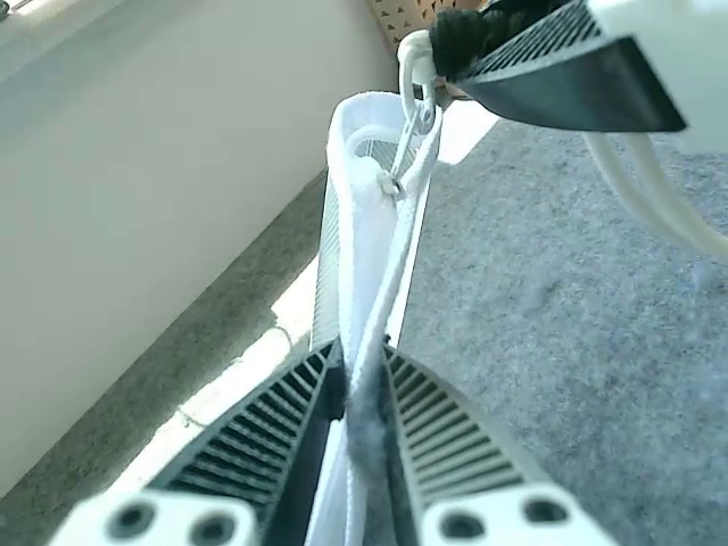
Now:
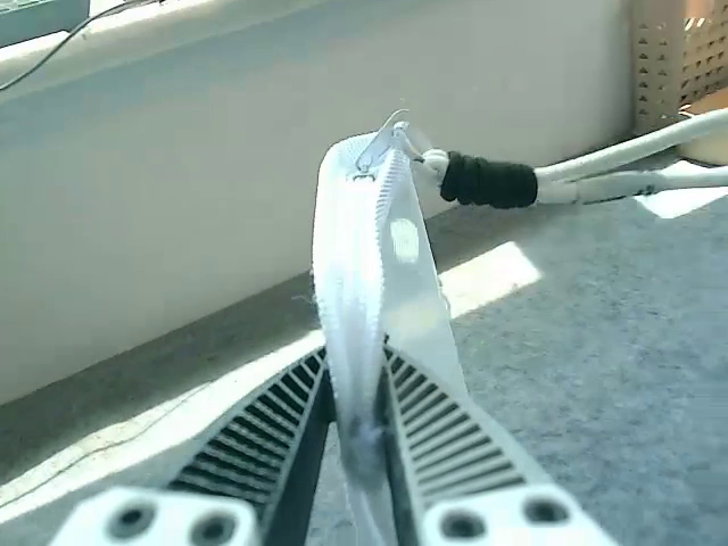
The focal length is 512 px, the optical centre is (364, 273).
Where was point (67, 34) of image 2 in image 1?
out of view
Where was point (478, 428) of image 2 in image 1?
on the gripper
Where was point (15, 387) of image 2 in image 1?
out of view
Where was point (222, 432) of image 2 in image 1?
on the gripper
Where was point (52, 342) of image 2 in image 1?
out of view
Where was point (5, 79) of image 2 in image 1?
out of view
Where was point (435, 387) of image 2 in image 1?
on the gripper
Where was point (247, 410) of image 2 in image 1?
on the gripper
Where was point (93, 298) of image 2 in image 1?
out of view
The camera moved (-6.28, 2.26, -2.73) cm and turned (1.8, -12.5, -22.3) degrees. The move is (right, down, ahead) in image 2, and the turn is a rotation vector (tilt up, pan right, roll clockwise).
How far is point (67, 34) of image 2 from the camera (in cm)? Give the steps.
Match in image 1: out of view, so can't triangulate
Depth by eye ≈ 37.3 cm
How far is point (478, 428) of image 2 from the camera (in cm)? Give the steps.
Match in image 1: it moves with the camera, so can't triangulate
Depth by eye ≈ 9.5 cm
